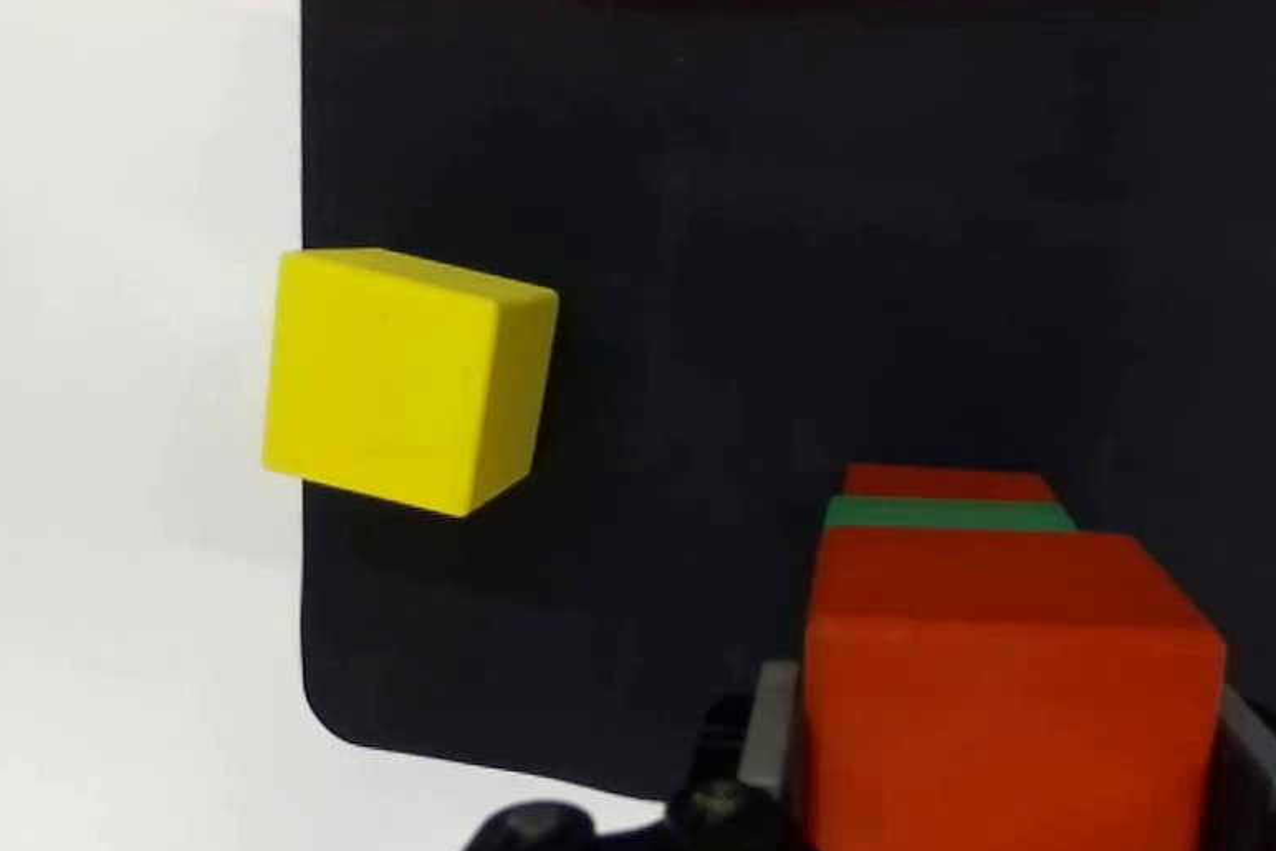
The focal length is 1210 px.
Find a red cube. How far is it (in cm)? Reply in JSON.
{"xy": [1008, 790], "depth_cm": 15.4}
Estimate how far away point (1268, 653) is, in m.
0.317
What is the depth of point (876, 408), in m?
0.306
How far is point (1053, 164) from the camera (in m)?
0.286
